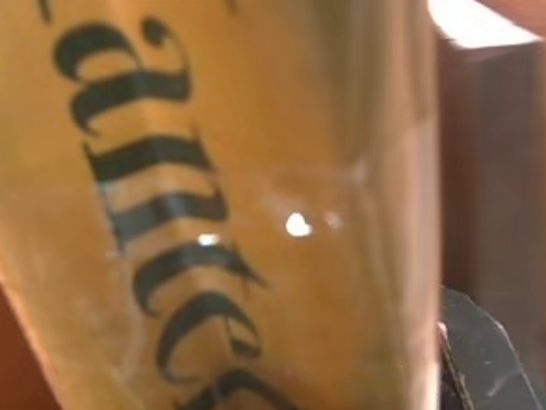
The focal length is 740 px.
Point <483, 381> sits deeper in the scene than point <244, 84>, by 2.6 centimetres.
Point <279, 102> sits 4.2 centimetres from the camera.
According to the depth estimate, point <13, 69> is 4.0 centimetres from the camera.
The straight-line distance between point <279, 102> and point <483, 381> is 3.9 centimetres.
